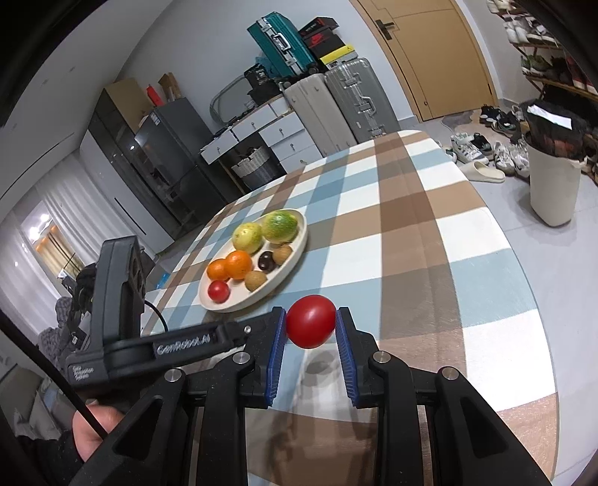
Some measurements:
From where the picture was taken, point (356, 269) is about 23.2 cm away.
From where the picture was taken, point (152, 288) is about 123.4 cm away.
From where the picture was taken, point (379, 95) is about 122.9 cm away.
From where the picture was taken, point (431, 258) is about 19.1 cm away.
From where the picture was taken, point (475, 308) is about 13.6 cm away.
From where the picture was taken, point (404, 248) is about 21.8 cm away.
